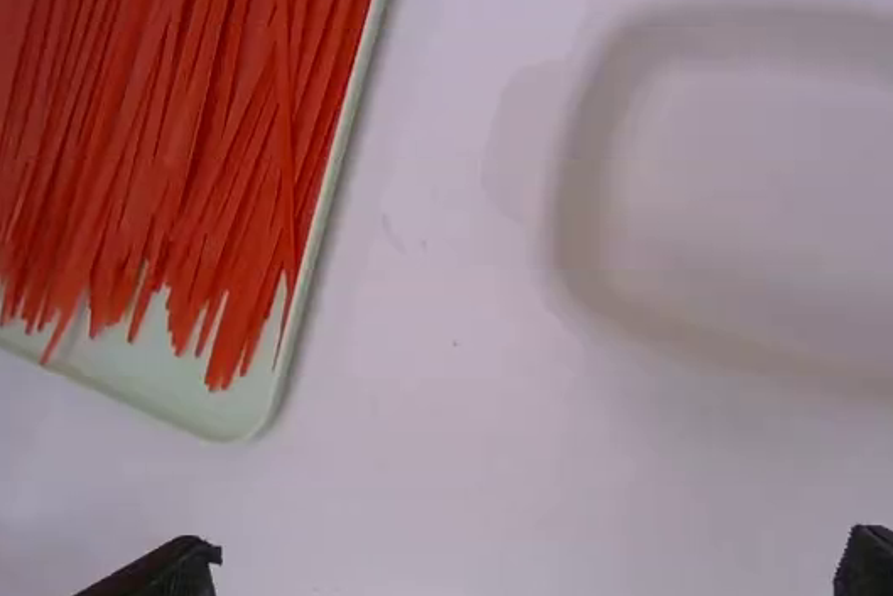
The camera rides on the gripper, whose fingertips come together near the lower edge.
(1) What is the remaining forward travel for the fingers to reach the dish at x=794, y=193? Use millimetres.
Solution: approx. 194 millimetres
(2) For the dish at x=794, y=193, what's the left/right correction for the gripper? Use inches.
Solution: right 4.2 inches
